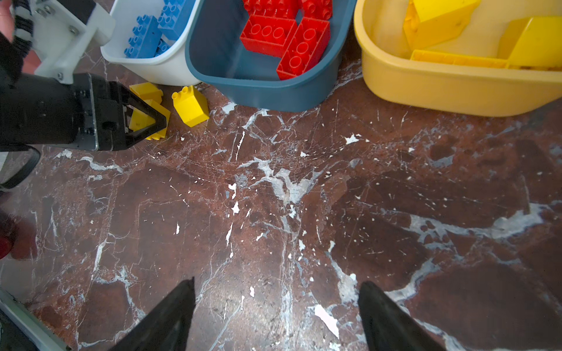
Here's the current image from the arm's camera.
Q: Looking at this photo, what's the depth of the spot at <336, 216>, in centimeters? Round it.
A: around 19 cm
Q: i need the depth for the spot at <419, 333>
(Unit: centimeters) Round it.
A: around 6 cm
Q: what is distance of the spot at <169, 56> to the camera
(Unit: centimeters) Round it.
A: around 22 cm
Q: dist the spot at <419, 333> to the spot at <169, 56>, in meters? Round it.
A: around 0.28 m
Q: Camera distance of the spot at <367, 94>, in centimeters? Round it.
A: around 20 cm
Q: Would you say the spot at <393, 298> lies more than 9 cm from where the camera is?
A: yes
